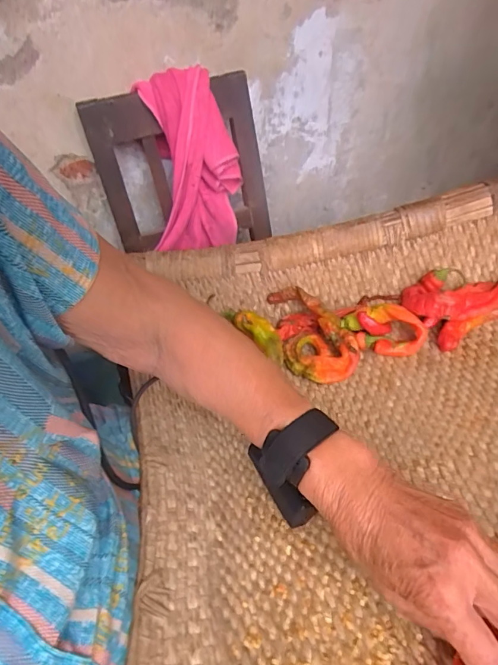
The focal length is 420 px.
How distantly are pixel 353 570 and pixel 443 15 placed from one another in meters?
1.04

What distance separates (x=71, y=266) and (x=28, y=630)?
203mm

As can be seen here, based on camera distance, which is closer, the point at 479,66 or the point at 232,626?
the point at 232,626

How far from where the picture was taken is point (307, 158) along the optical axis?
2.911 feet

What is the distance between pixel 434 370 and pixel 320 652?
0.29 meters

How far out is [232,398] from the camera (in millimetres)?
308

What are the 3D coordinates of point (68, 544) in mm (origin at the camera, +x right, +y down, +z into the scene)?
(-109, 128, 254)

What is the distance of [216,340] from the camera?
0.32 meters

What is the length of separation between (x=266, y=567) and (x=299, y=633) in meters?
0.05

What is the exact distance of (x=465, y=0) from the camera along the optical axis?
86.3 centimetres

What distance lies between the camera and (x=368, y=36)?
800mm

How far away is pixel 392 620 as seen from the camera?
285mm

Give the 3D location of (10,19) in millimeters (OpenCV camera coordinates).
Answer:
(-288, -378, 510)

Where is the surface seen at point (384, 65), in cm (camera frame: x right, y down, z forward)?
(27.2, -53.5, 84.5)

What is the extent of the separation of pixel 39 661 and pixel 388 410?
0.33 metres

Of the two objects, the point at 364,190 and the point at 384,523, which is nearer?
the point at 384,523

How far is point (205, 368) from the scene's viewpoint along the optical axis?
31.4 centimetres

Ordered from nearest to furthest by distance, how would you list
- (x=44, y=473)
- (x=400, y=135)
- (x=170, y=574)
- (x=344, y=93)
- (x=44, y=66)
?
(x=44, y=473)
(x=170, y=574)
(x=44, y=66)
(x=344, y=93)
(x=400, y=135)

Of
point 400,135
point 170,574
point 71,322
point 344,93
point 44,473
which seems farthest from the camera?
point 400,135

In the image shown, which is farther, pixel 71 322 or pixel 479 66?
pixel 479 66

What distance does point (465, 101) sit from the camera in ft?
3.46

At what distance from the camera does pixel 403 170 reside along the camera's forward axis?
101.9 cm

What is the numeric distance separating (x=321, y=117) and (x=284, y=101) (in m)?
0.10
